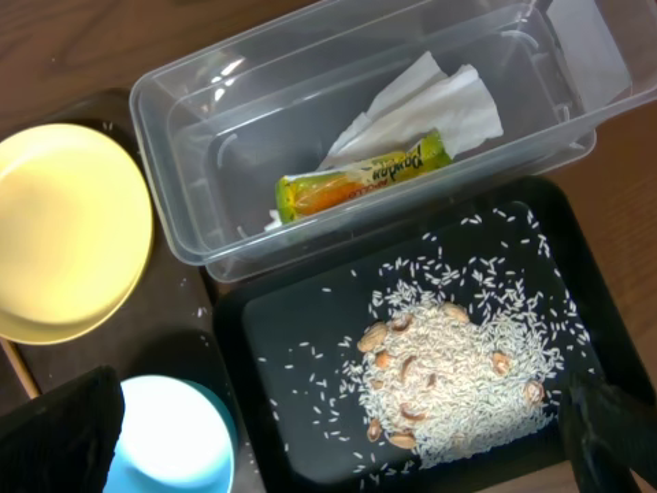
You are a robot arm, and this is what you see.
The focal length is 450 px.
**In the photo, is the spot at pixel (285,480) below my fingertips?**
yes

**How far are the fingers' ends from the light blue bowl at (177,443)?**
308 mm

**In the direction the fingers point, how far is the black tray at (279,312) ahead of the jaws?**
228 mm

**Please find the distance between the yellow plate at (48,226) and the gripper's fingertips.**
388 mm

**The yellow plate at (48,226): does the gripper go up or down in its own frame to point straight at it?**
down

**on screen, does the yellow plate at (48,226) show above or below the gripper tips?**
above

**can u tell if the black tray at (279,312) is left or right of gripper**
left

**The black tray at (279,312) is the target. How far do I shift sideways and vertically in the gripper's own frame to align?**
left by 46 mm and down by 126 mm

